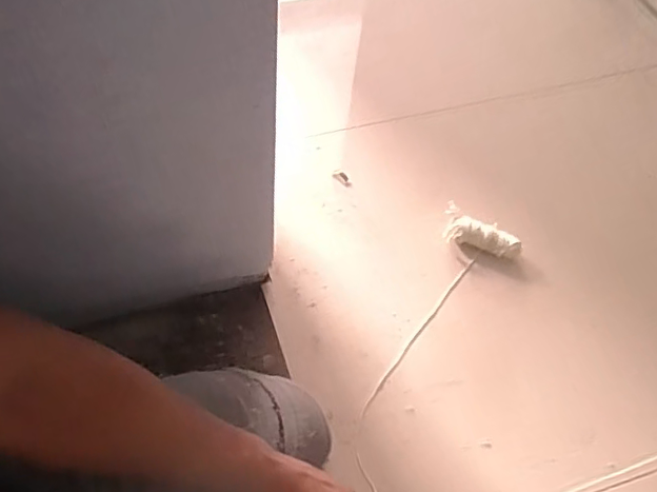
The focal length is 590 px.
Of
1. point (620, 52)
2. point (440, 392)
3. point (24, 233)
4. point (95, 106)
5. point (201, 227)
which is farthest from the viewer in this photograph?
point (620, 52)

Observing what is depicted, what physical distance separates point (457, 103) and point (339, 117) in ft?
0.648

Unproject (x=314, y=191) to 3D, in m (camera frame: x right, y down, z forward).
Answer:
(-0.021, -0.080, 0.859)

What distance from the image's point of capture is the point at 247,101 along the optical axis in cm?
52.6

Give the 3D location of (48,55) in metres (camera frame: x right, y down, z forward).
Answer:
(-0.202, -0.138, 0.418)

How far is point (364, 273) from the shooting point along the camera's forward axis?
0.795m

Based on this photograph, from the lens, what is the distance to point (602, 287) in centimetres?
81.3

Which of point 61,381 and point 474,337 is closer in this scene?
point 61,381

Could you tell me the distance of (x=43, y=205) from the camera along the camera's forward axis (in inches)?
21.25

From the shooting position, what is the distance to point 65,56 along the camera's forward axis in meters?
0.422

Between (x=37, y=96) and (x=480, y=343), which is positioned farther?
(x=480, y=343)

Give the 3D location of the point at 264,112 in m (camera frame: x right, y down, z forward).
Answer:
(-0.059, -0.123, 0.543)

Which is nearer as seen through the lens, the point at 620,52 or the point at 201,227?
the point at 201,227

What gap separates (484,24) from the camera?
1099mm

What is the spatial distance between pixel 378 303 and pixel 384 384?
10.6 centimetres

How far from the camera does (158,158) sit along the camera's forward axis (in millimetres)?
541

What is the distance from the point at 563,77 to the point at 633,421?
0.583 metres

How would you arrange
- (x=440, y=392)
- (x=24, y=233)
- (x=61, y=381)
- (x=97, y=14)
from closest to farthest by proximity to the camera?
1. (x=61, y=381)
2. (x=97, y=14)
3. (x=24, y=233)
4. (x=440, y=392)

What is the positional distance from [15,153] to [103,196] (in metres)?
0.092

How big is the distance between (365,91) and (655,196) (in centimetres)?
46.8

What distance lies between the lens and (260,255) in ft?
2.369

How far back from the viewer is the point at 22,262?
601 mm

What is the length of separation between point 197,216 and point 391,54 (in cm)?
58.4
